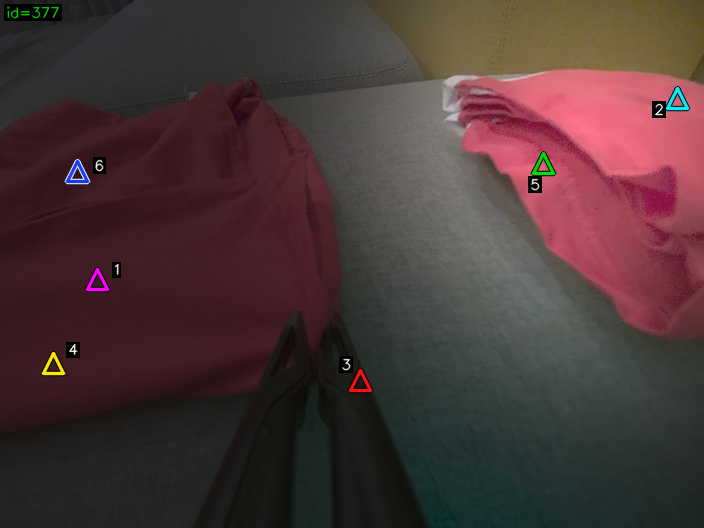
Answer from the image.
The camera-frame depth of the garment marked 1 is 12 cm.
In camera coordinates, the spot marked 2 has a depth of 16 cm.
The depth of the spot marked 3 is 8 cm.
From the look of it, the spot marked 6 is 17 cm from the camera.
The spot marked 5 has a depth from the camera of 13 cm.
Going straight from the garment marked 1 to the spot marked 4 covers 3 cm.
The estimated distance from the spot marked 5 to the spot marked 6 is 20 cm.
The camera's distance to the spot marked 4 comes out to 10 cm.
